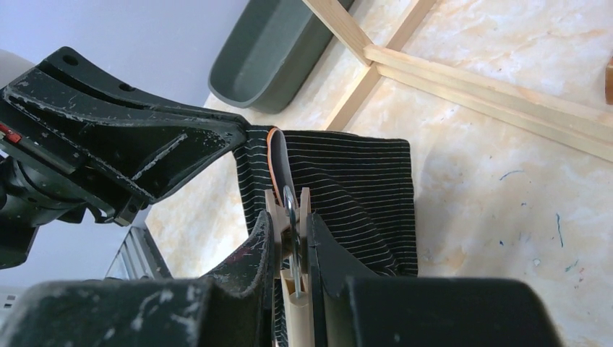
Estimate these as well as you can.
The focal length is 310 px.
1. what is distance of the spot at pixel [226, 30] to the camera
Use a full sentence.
As far as I can tell, the spot at pixel [226, 30] is 795 mm from the camera.
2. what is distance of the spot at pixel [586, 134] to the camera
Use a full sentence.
As far as I can tell, the spot at pixel [586, 134] is 215 mm from the camera.
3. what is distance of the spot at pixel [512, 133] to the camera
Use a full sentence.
As far as I can tell, the spot at pixel [512, 133] is 270 mm from the camera.
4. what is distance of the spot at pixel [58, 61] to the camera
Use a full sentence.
As far as I can tell, the spot at pixel [58, 61] is 179 mm from the camera.
